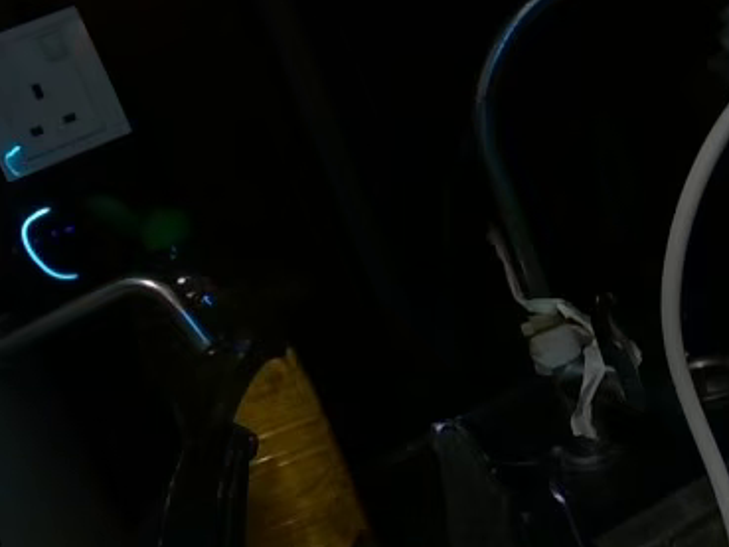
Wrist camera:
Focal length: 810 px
Input: What is the distance between the camera and the white wall socket at (x=40, y=91) in centimetres? Just the number.
Output: 45.7
Input: What is the distance between the white wall socket at (x=40, y=91) and the spot at (x=22, y=348), measured point to point in centimetres? Just the number.
Output: 19.3
Input: For this image, determine the depth of the spot at (x=633, y=542). In centimetres, please. Just the number.
Output: 47.8
